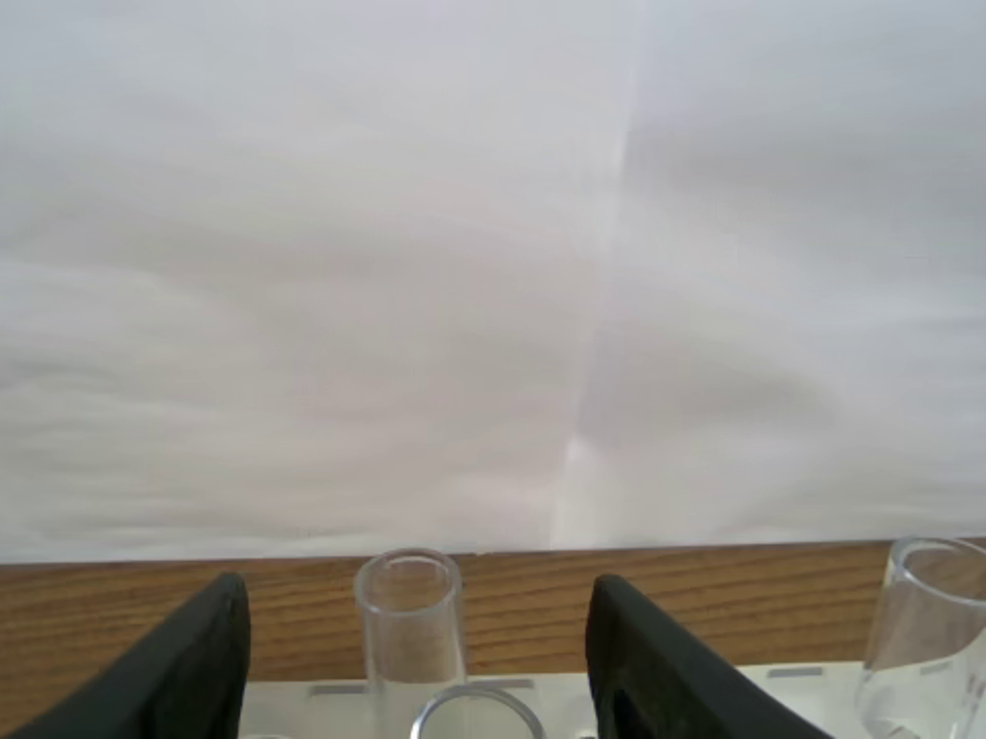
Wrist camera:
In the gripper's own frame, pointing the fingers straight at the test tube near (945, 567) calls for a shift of 228 mm right and 136 mm down.
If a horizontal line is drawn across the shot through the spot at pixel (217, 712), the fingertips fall above it.
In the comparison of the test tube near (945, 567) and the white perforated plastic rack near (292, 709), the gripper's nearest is the white perforated plastic rack.
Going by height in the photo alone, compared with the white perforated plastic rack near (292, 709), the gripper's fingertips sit higher.
